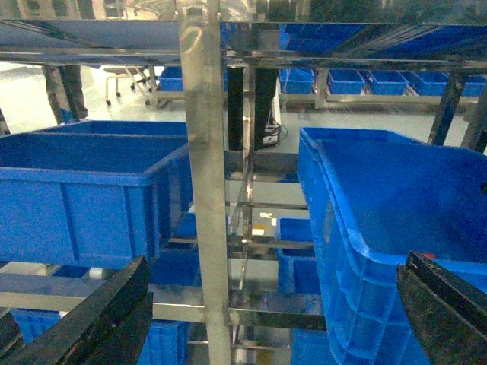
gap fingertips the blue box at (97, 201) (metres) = 0.44
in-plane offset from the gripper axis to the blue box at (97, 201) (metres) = 0.24 to the left and 0.18 down
